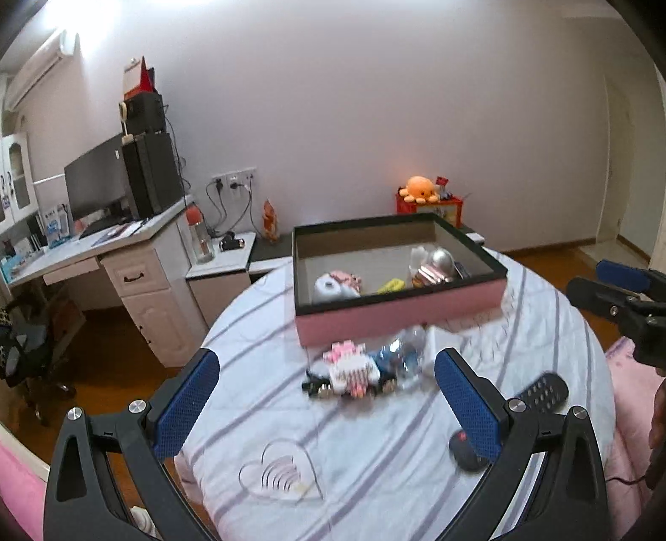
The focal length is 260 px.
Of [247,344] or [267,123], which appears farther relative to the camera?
[267,123]

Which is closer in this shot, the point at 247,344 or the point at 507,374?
the point at 507,374

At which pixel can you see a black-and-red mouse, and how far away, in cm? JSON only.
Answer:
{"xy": [467, 452], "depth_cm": 15.5}

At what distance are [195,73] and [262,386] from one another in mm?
1434

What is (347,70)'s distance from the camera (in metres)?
1.03

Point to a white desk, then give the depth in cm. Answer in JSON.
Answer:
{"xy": [119, 259], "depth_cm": 77.8}

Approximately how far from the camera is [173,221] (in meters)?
0.98

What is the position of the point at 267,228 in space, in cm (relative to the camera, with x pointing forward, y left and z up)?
(128.5, 33.3, 21.4)

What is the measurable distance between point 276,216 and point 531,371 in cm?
133.3

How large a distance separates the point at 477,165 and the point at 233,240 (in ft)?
4.92

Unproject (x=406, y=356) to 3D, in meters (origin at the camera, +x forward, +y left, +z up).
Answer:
(0.245, -0.074, -0.086)

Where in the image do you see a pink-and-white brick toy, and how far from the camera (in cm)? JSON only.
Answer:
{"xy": [350, 372], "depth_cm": 21.5}

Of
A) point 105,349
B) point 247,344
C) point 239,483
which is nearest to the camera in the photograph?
point 239,483

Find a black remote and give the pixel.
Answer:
(543,393)

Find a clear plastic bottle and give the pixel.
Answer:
[405,355]

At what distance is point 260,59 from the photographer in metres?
0.94

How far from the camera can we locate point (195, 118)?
1.03 metres

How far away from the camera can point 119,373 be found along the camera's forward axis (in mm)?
1048

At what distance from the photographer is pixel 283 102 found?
1078mm

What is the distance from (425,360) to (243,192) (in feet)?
4.17

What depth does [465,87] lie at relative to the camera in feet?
3.65

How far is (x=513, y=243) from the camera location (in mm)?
1710
